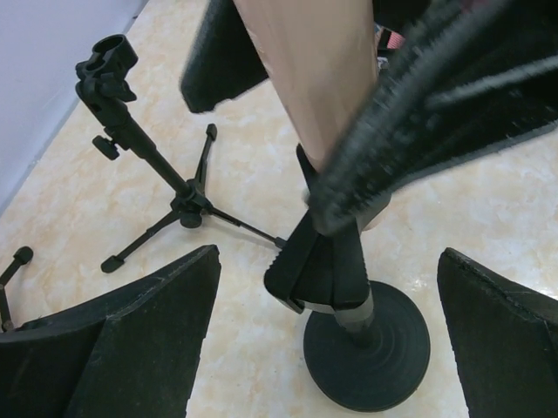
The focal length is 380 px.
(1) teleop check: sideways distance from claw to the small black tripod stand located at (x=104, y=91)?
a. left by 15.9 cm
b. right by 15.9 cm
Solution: a. left by 15.9 cm
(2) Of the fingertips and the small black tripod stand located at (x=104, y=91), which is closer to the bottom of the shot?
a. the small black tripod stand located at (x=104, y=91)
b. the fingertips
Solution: b. the fingertips
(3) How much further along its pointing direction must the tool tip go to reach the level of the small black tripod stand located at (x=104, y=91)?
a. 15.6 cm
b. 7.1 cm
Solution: a. 15.6 cm
